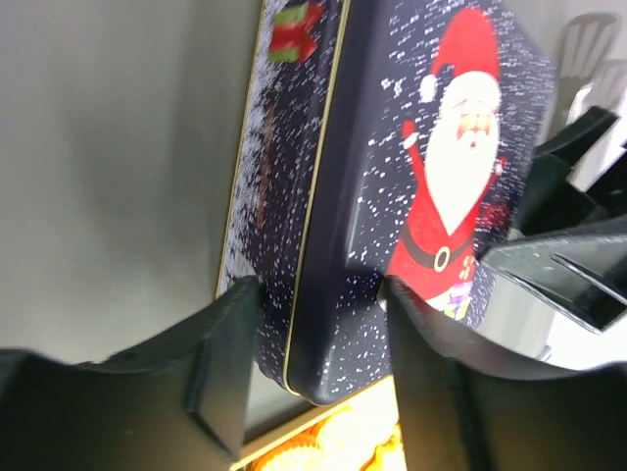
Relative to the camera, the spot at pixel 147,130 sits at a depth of 13cm.
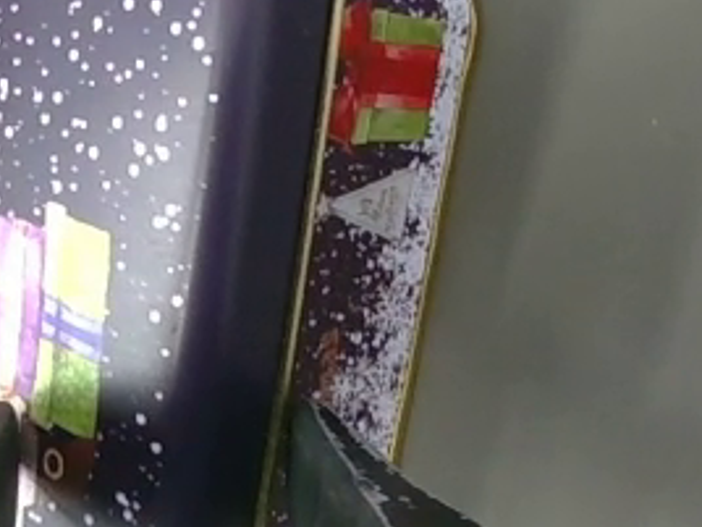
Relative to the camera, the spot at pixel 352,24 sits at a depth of 13cm.
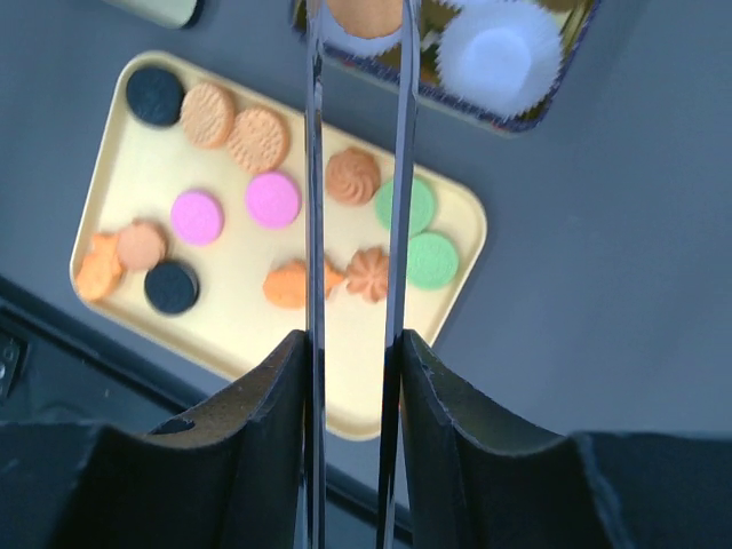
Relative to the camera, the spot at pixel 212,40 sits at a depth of 34cm.
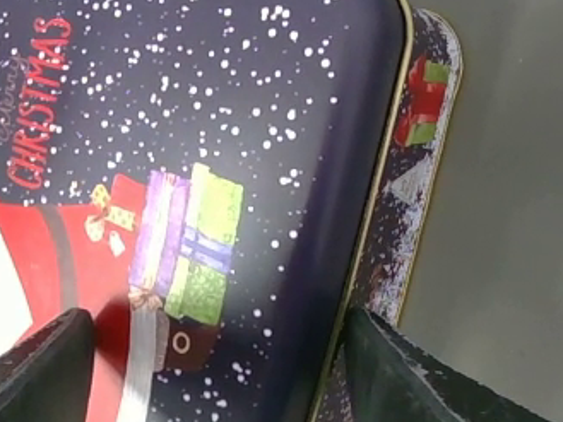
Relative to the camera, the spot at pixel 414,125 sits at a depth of 14cm.
